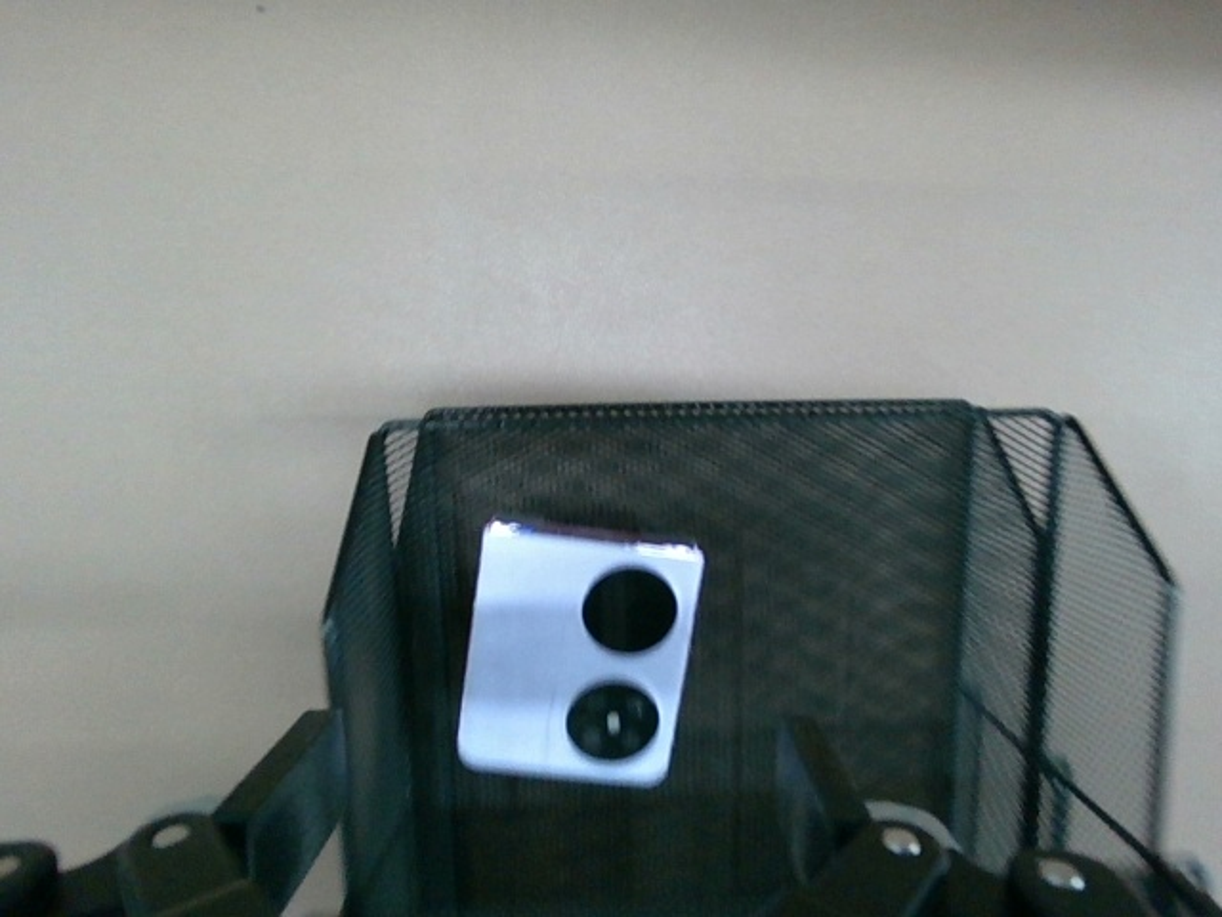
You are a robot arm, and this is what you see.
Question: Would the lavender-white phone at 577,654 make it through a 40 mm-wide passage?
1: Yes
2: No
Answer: 2

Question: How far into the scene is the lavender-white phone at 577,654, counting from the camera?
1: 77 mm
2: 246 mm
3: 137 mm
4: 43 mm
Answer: 2

